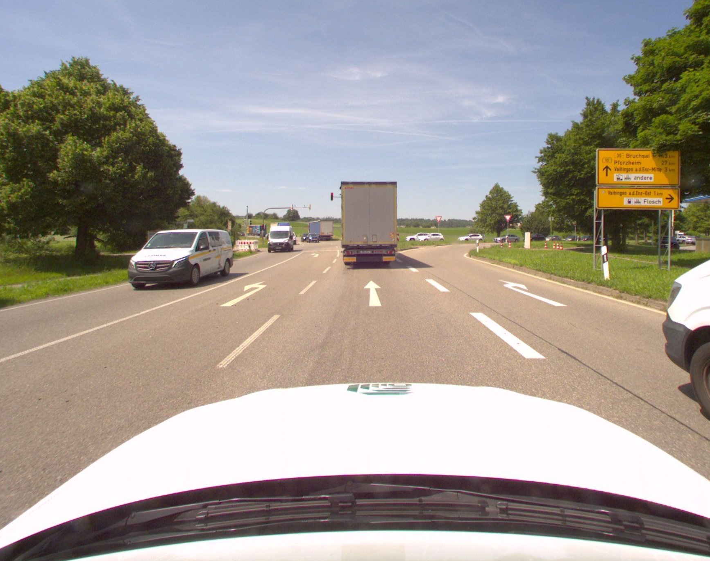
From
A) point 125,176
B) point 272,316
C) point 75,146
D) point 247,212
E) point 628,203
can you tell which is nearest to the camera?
point 272,316

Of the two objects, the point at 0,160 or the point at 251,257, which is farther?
the point at 251,257

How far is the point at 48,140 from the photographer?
18.4 m

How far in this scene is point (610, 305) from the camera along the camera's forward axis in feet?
27.8

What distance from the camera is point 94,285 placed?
13806 mm

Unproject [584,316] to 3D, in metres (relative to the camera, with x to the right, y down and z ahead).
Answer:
(4.34, 0.65, 7.41)

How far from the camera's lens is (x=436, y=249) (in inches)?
1471

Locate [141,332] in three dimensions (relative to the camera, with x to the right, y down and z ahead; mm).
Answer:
(-3376, 785, 6660)

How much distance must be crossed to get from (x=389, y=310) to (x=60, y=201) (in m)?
18.0

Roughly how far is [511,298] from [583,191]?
27.1 metres

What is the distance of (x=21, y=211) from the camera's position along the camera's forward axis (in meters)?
18.1

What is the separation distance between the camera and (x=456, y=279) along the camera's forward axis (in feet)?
44.5

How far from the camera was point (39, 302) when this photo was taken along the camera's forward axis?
10.6 metres

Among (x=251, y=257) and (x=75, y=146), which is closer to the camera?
(x=75, y=146)

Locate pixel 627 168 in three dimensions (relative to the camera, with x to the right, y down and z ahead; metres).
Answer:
(9.33, -3.74, 12.73)

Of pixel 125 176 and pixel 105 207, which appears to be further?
pixel 105 207

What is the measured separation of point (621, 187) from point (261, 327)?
12808 mm

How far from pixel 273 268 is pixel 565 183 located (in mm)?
23912

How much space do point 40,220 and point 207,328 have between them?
1720cm

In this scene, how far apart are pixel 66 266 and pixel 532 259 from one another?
2281 centimetres

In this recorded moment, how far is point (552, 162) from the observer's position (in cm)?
3061

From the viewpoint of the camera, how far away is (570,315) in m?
7.48

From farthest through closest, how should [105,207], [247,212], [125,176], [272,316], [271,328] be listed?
[247,212] > [105,207] > [125,176] > [272,316] > [271,328]
